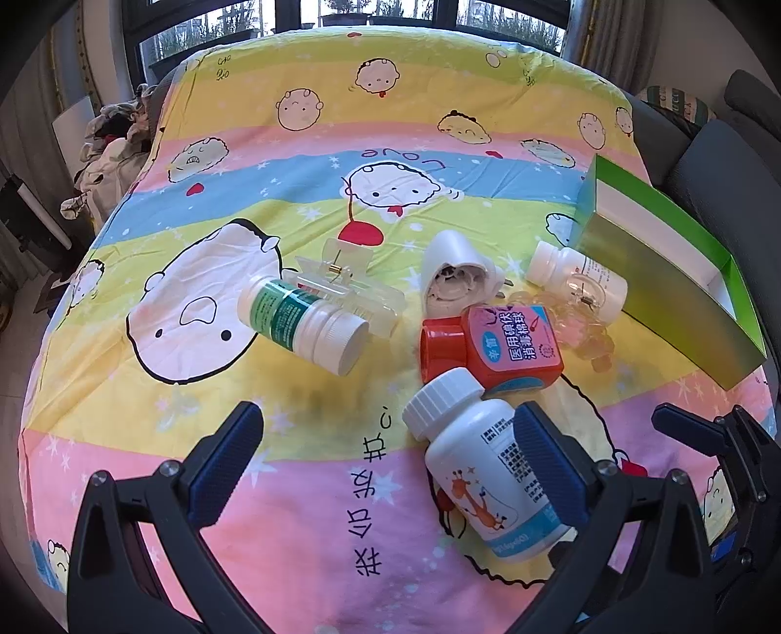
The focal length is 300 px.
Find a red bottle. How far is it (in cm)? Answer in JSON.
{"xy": [508, 346], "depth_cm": 15.8}
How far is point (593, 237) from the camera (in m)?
0.196
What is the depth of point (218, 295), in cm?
21.3
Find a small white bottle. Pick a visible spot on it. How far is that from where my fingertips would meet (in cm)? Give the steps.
Where the fingertips would meet: at (391, 397), depth ≈ 13.1 cm
Small white bottle: at (326, 335), depth ≈ 16.1 cm
Forward = object depth - fingertip depth = 16.1 - 13.1 = 3.0 cm
Right of the fingertips ≈ -3.5 cm
Down from the fingertips ≈ -2.6 cm
Total distance = √(forward² + right² + down²) = √(3.0² + (-3.5)² + (-2.6)²) = 5.3 cm
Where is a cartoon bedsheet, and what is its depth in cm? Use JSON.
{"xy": [383, 139], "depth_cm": 38.4}
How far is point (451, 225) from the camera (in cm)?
27.0
